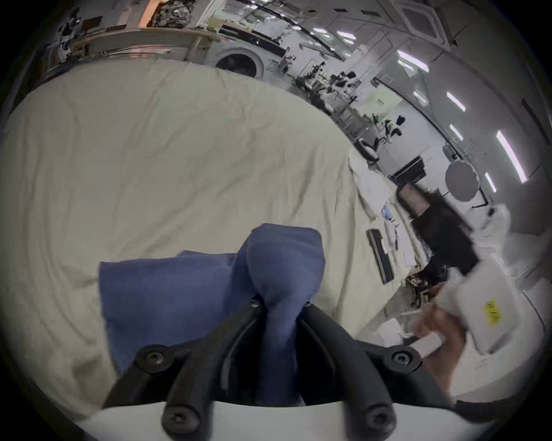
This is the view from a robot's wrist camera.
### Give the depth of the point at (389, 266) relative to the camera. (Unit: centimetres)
39.4 centimetres.

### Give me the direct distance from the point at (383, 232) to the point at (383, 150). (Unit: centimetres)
469.6 centimetres.

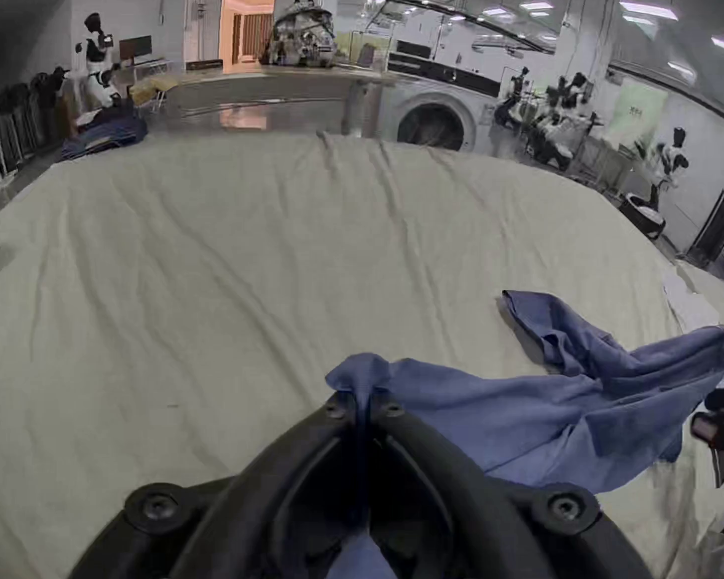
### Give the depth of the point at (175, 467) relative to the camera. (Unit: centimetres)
16.1 centimetres.

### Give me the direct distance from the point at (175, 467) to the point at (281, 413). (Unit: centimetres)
10.1 centimetres.

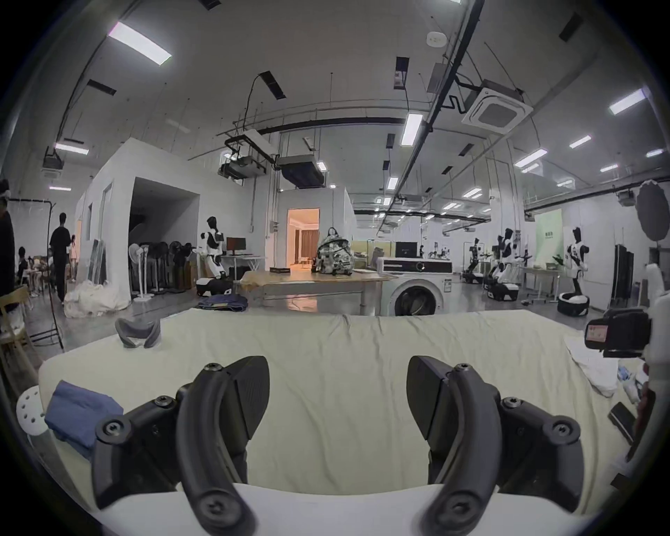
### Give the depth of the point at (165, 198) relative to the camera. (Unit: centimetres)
367.9 centimetres.

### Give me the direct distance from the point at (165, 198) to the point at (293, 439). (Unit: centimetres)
588.8 centimetres.

